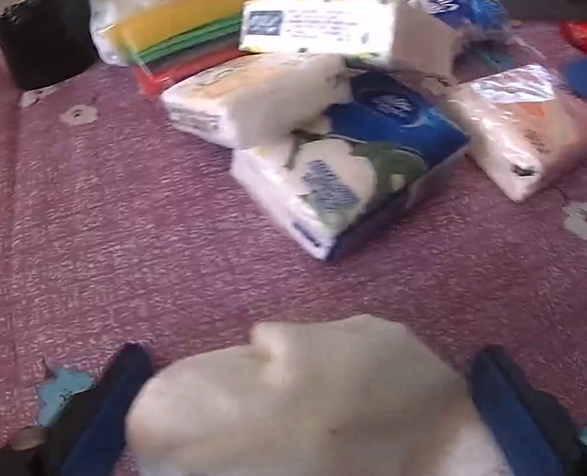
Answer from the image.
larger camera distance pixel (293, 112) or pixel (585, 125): pixel (585, 125)
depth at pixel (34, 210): 14.4 cm
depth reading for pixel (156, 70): 16.1 cm
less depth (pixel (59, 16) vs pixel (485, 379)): pixel (485, 379)
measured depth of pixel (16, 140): 16.4 cm
